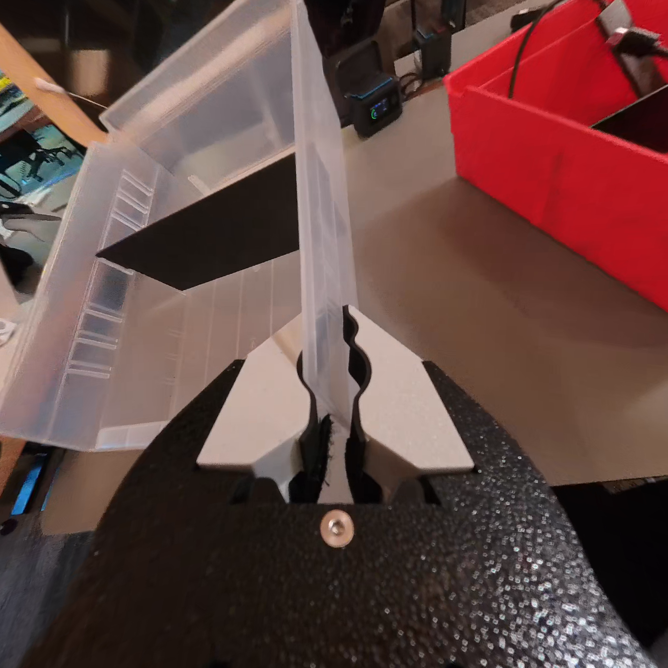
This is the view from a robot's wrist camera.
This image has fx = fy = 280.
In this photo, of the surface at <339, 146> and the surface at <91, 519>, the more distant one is the surface at <91, 519>.
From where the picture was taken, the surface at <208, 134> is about 268 mm away.
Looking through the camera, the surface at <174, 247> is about 216 mm away.
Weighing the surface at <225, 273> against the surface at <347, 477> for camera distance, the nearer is the surface at <347, 477>.
